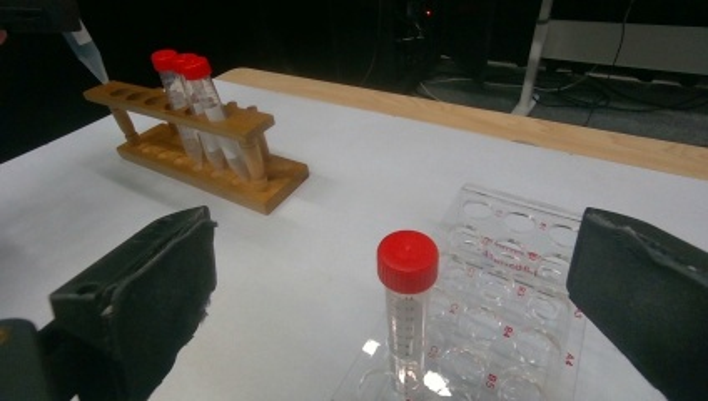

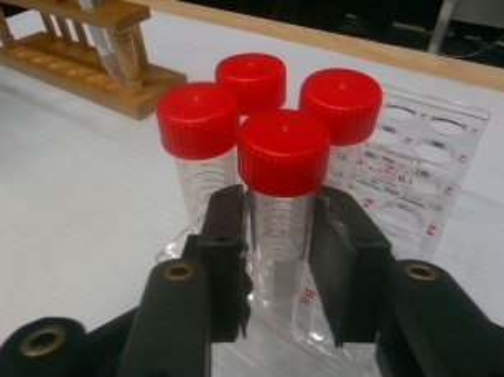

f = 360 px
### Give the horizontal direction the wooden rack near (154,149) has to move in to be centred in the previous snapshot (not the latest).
Right.

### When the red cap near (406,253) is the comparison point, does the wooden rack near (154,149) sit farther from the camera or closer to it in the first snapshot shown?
Farther.

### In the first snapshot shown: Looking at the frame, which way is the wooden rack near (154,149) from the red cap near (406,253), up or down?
Up.

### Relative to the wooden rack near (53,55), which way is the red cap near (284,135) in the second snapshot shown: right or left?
Right.

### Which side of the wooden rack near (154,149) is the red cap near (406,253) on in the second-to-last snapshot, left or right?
Right.

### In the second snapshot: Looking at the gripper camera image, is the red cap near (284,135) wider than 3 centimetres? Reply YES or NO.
NO.

